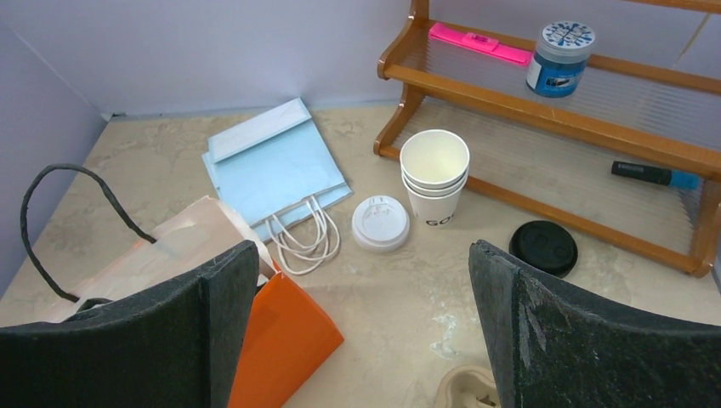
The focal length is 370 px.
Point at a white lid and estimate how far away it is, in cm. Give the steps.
Pixel: (382, 221)
Opposite edges: (352, 223), (409, 223)
Size in the image = 409 - 352 = 57 px
Physical size ≈ 8.6 cm
Distance from the camera = focal length × physical size / size in the image = 370 × 8.6 / 57 = 55.8 cm
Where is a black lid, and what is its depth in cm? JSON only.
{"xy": [542, 246], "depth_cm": 50.8}
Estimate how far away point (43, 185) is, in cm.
72.3
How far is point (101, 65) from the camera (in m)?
0.753
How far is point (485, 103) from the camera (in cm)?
48.8
